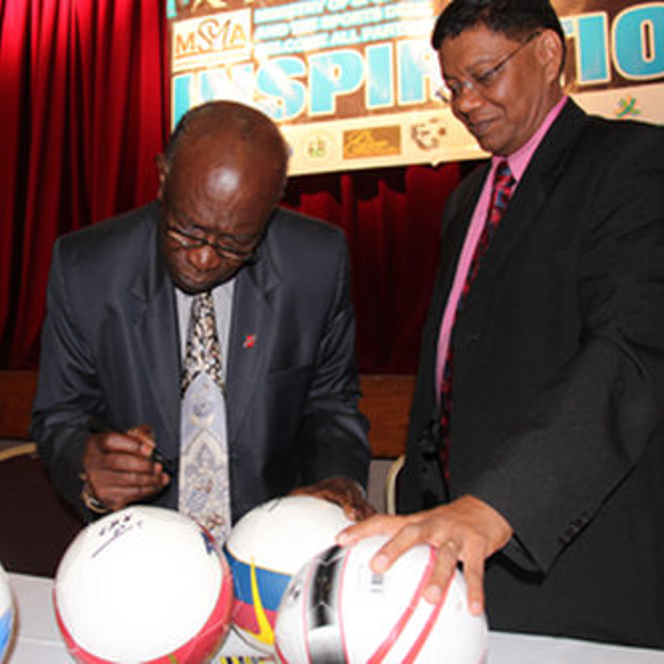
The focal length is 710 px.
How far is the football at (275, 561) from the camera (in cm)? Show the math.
Endpoints: (322, 498), (239, 636)
True size ≈ 24.3 cm
Apparent size = √((322 − 239)² + (636 − 498)²) = 161 px
Depth = focal length × true size / apparent size = 710 × 24.3 / 161 = 107.2 cm
